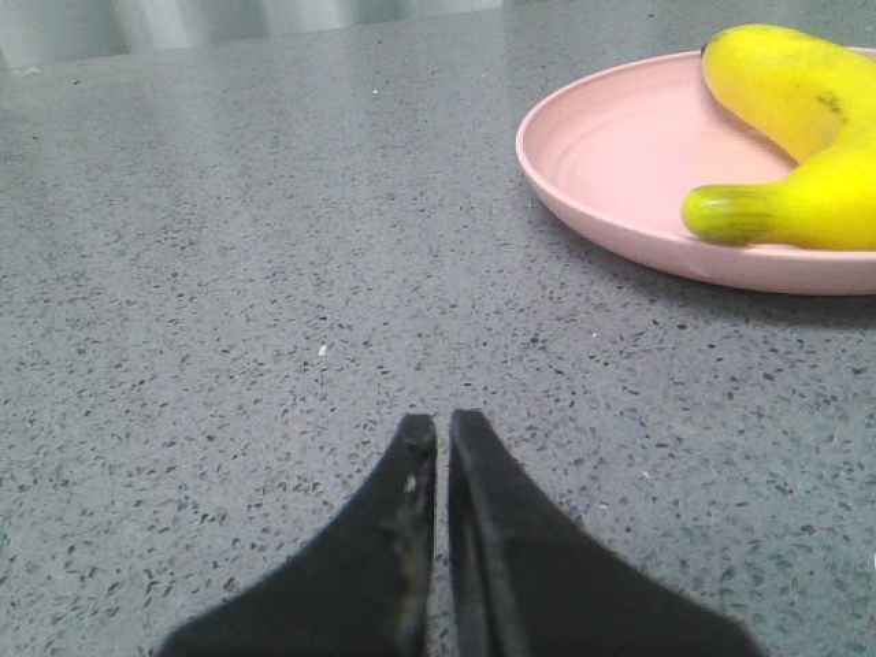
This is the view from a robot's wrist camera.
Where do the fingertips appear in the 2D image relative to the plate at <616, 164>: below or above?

Below.

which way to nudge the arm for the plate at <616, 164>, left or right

Right.

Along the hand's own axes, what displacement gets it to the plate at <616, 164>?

8.3 cm to the right; 2.3 cm up; 20.8 cm forward.

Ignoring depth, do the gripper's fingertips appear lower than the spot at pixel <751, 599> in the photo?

Nope.

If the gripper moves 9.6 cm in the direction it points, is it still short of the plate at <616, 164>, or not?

Yep.

